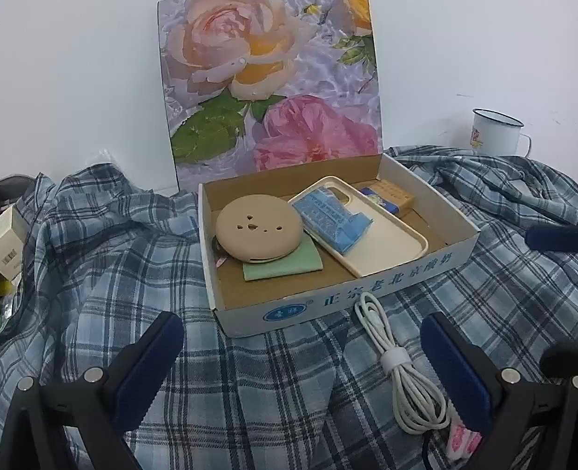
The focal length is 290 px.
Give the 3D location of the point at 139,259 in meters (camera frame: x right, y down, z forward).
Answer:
(-0.150, 0.025, 0.259)

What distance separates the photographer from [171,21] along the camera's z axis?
27.9 cm

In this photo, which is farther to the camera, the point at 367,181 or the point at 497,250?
the point at 367,181

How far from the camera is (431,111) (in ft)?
1.536

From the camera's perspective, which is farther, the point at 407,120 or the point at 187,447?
the point at 407,120

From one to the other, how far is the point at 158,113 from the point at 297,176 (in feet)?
0.757

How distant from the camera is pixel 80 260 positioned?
0.261m

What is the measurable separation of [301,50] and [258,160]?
0.163 m

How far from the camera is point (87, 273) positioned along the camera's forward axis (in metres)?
0.245

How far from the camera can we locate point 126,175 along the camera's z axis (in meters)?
0.405

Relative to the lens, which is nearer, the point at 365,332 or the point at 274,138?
the point at 365,332

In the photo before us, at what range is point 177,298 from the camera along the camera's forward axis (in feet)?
0.783

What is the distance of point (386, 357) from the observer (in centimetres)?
17.0

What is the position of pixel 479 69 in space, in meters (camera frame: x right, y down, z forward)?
(0.396, -0.348, 0.427)

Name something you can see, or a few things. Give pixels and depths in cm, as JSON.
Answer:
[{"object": "box", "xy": [349, 296], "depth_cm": 20.6}]

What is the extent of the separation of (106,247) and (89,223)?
37mm

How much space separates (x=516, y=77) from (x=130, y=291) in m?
0.842

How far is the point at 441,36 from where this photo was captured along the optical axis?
0.378 m
